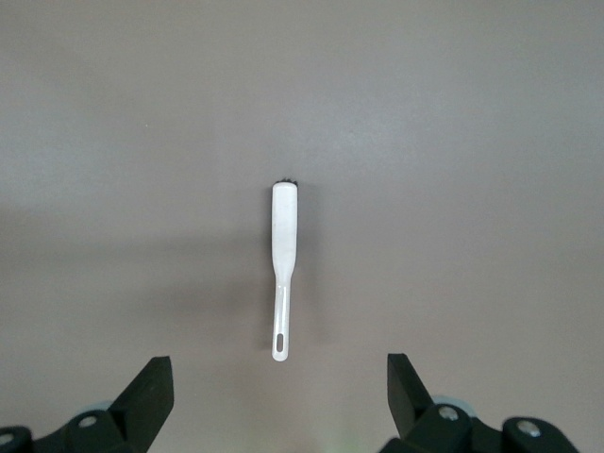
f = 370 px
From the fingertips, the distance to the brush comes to 0.429m.
